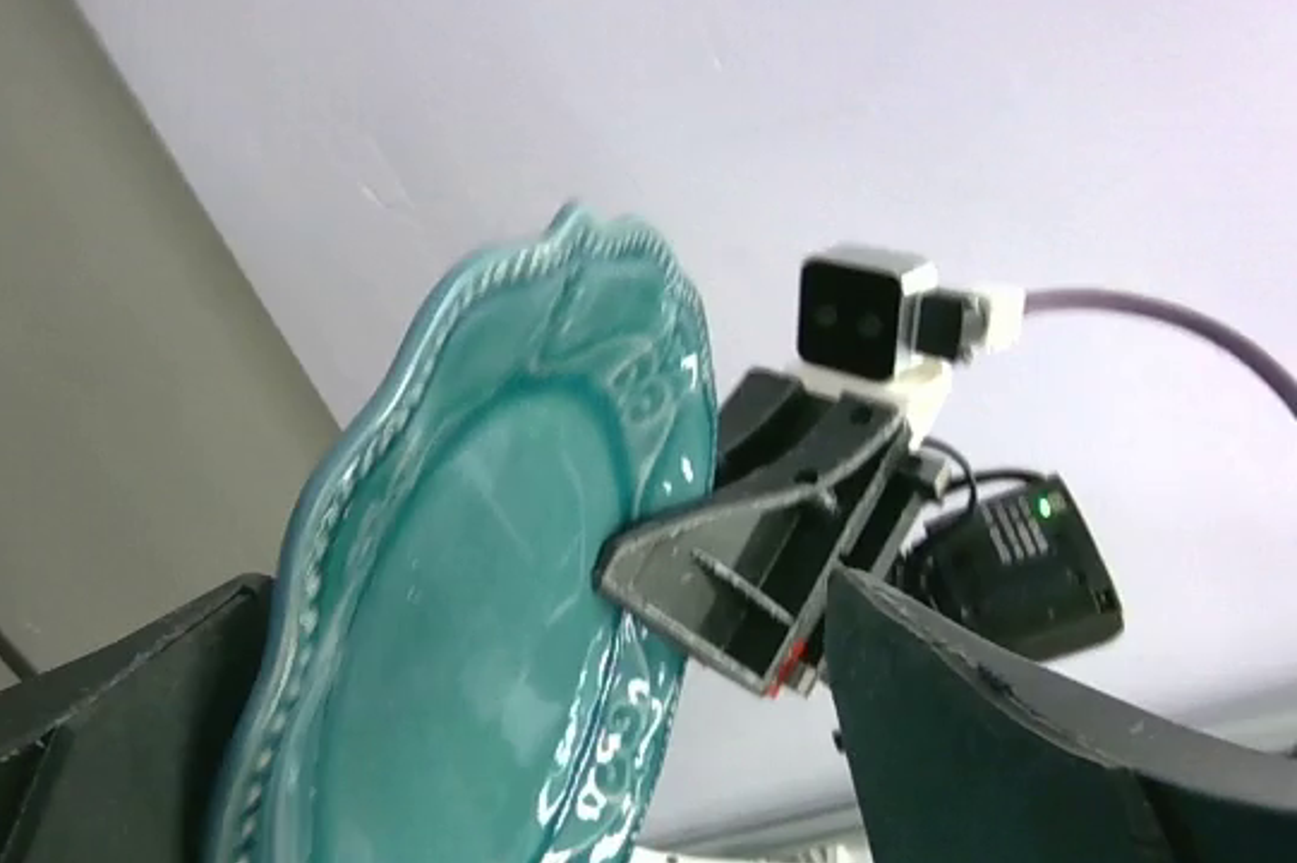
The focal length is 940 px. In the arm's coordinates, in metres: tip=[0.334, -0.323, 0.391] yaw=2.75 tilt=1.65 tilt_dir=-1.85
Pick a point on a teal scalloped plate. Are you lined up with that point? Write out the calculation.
Teal scalloped plate: pixel (490, 854)
Spot straight below the gripper: (377, 666)
Offset right in the picture ≈ 0.072 m
Offset up in the picture ≈ 0.004 m
Picture right, in the arm's axes = (cos(yaw), sin(yaw)) = (cos(2.75), sin(2.75)) = (-0.924, 0.382)
Picture up, in the arm's axes = (-sin(yaw), cos(yaw)) = (-0.382, -0.924)
Move = offset right * picture right + offset up * picture up = 0.072 * (-0.924, 0.382) + 0.004 * (-0.382, -0.924) = (-0.068, 0.024) m
Goal = tip + move = (0.334, -0.323) + (-0.068, 0.024) = (0.266, -0.299) m
Distance to move = sqrt((-0.068)^2 + 0.024^2) = 0.072 m
Lined up (within 0.02 m)? 0.072 >= 0.02, so no
